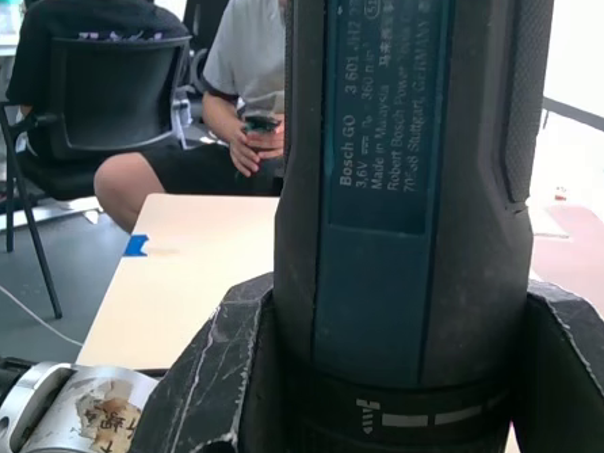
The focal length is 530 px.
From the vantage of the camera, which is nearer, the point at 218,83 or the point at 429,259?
the point at 429,259

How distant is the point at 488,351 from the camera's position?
7.0 cm

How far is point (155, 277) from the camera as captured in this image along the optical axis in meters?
0.466

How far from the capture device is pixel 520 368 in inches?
3.01

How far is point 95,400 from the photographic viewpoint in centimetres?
23.0

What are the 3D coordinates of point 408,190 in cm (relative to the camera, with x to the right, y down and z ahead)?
(1.3, -0.4, 6.4)

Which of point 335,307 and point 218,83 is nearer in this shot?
point 335,307

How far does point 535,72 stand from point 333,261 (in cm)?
3.4

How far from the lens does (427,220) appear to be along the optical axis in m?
0.064

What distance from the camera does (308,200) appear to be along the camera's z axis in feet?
0.228

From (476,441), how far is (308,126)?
50 millimetres

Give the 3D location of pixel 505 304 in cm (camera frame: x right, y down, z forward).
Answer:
(2.7, 1.0, 6.9)

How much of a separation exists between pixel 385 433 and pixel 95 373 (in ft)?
0.660

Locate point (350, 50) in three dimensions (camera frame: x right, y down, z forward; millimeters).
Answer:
(6, -21, 63)

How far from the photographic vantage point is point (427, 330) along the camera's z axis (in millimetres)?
67

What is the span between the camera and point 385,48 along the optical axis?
6.1 cm

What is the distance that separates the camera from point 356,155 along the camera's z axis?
65 millimetres
